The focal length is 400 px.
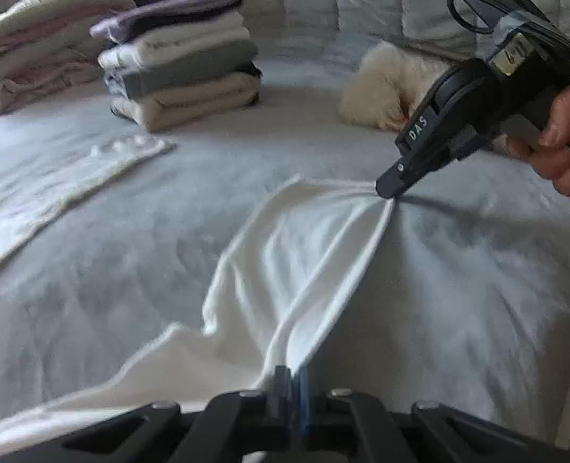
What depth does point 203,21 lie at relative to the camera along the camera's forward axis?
0.499 metres

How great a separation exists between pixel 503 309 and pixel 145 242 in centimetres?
24.3

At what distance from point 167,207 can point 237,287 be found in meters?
0.131

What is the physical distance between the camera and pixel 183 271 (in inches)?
9.70

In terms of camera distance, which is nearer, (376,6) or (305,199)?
(305,199)

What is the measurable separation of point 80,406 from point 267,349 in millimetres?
97

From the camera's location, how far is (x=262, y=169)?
1.231 ft

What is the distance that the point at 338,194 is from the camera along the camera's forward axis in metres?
0.325

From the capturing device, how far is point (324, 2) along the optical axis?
720 mm

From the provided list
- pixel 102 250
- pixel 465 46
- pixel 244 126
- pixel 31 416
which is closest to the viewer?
pixel 31 416

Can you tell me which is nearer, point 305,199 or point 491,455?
point 491,455

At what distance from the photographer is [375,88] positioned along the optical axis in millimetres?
487

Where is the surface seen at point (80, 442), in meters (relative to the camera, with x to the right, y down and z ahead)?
(-0.043, 0.042, 0.066)

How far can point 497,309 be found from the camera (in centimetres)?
20.5

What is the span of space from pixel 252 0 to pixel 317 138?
1.987 feet

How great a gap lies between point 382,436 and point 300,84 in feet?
2.104

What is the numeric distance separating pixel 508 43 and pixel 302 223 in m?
0.185

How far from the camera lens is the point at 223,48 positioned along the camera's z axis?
20.53 inches

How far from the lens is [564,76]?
0.574ft

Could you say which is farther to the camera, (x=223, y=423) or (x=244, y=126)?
(x=244, y=126)

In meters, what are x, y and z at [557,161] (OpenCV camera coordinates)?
(0.159, -0.046, 0.192)

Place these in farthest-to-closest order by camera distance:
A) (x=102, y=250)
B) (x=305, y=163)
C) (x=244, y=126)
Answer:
1. (x=244, y=126)
2. (x=305, y=163)
3. (x=102, y=250)

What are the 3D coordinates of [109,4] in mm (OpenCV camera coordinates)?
(-491, -656, 915)
